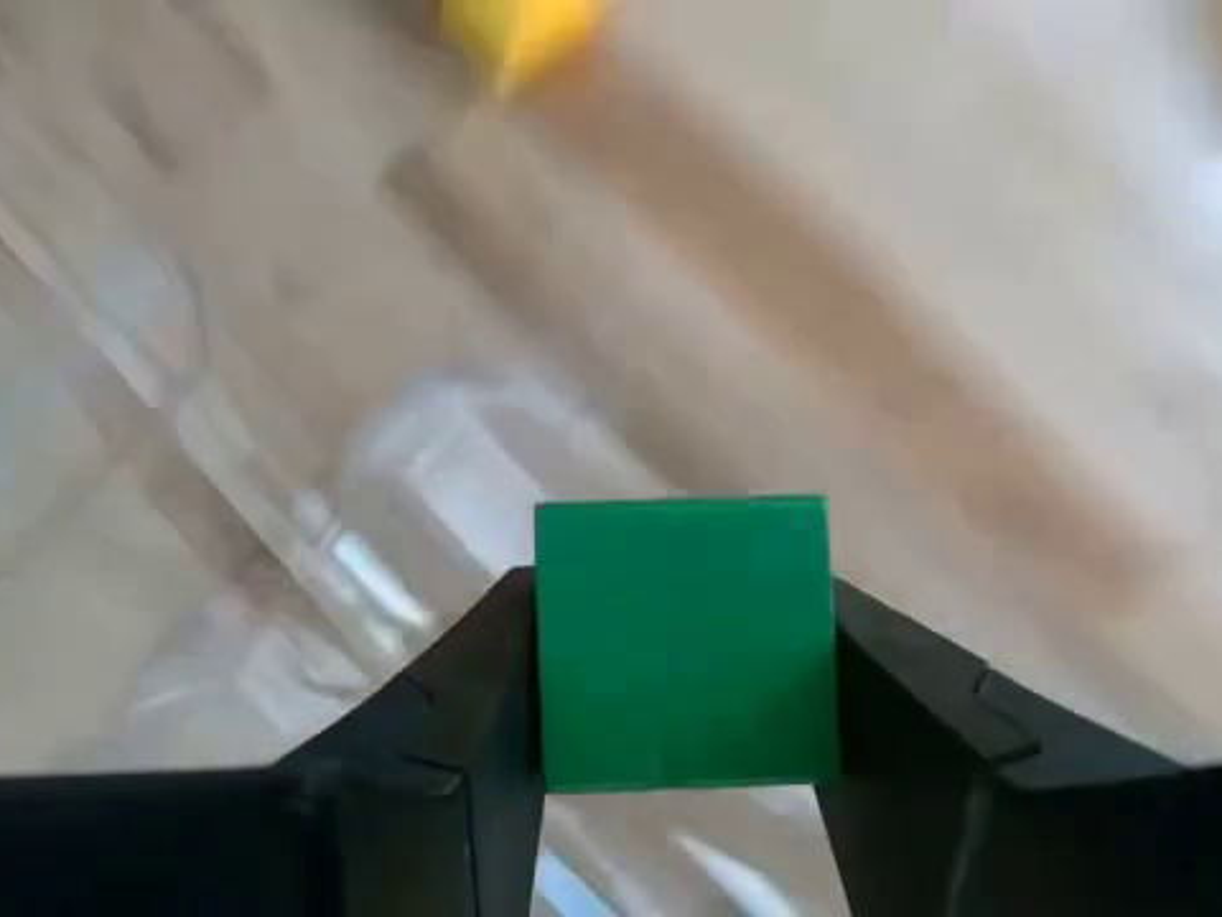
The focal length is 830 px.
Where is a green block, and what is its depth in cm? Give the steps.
Position in the image: (683, 587)
Edges: (541, 649), (833, 638)
Apparent size = sqrt((833 - 541)^2 + (649 - 638)^2) = 292 px
True size ≈ 3.0 cm
Distance from the camera = focal length * true size / apparent size = 830 * 3.0 / 292 = 8.5 cm
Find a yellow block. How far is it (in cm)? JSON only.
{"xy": [502, 49], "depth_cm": 23.9}
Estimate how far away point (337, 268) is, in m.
0.241
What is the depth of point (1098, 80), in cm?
26.0
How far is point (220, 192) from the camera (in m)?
0.244
